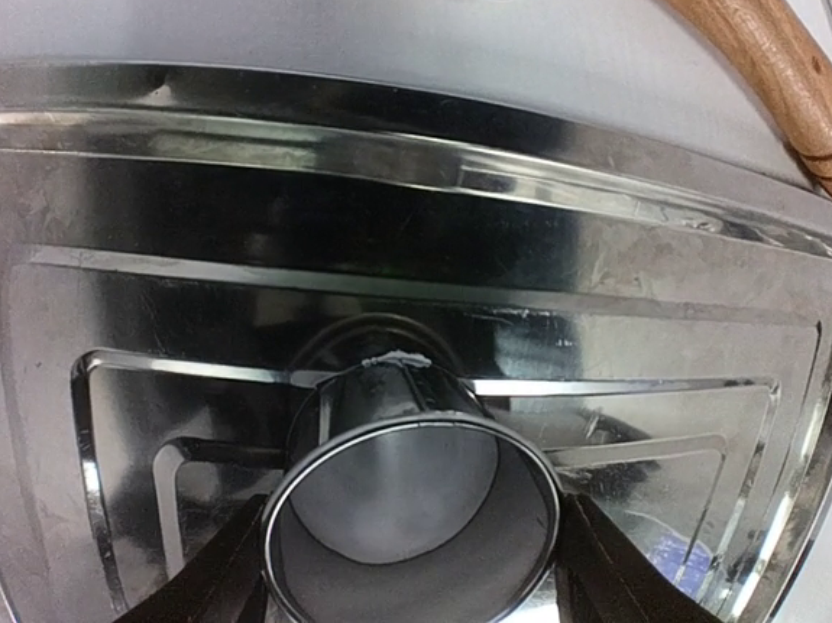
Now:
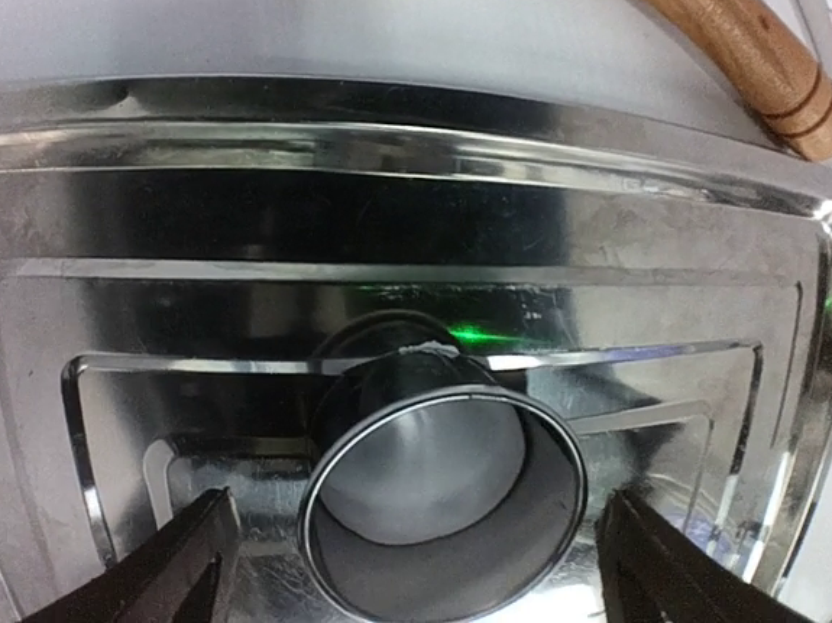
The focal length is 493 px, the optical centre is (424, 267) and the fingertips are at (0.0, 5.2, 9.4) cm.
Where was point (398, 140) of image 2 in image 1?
[425, 152]
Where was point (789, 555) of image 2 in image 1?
[781, 591]
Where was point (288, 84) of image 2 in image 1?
[334, 85]
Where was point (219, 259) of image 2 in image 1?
[236, 262]
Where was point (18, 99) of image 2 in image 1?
[45, 76]
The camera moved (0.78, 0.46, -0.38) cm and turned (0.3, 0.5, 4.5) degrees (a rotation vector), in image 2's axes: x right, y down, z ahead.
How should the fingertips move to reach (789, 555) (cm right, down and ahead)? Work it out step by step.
Match in image 1: (781, 591)
Lens distortion: too large to triangulate
Depth by eye ≈ 16.9 cm
Right of the camera ≈ 18.2 cm
Down from the camera ≈ 14.4 cm
Offset = (right, down, depth) - fingertips = (18.2, 14.4, 16.9) - (0.0, 5.2, 9.4) = (18.2, 9.2, 7.5) cm
Would the fingertips close on that exact spot? no
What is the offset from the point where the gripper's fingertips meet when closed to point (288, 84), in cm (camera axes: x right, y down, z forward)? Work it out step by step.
Match in image 1: (334, 85)
Lens distortion: too large to triangulate
Depth by eye ≈ 9.6 cm
Right of the camera ≈ -2.9 cm
Down from the camera ≈ -3.8 cm
Offset = (right, down, depth) - fingertips = (-2.9, -3.8, 9.6) - (0.0, 5.2, 9.4) = (-2.9, -9.0, 0.2) cm
Would the fingertips close on that exact spot? no
